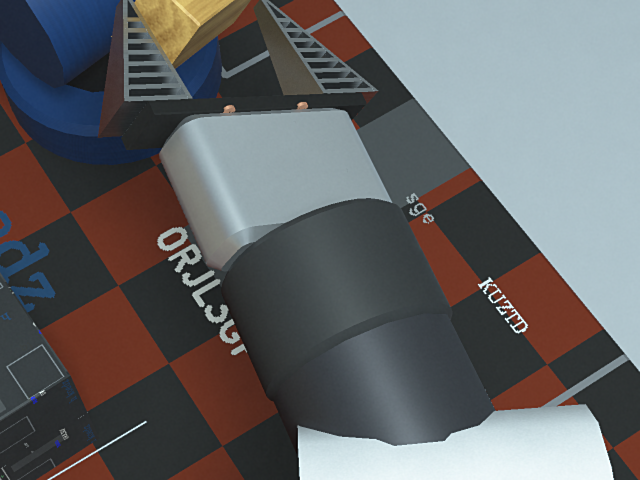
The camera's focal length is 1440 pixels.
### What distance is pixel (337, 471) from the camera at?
Pixel (337, 471) has a depth from the camera of 44.3 cm.

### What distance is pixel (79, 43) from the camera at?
Pixel (79, 43) sits 65.2 cm from the camera.

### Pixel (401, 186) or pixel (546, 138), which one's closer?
Between pixel (546, 138) and pixel (401, 186), the one more in the foreground is pixel (401, 186).

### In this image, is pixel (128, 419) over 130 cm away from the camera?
no

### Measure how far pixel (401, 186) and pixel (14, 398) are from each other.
Measured point to point, pixel (401, 186) and pixel (14, 398) are 23.4 cm apart.

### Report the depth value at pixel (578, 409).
Along the camera's viewing axis, pixel (578, 409) is 46.9 cm out.

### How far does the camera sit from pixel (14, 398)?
From the lens, pixel (14, 398) is about 60.2 cm away.

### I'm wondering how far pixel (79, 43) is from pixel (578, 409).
The real-world distance between pixel (578, 409) and pixel (79, 43) is approximately 30.2 cm.

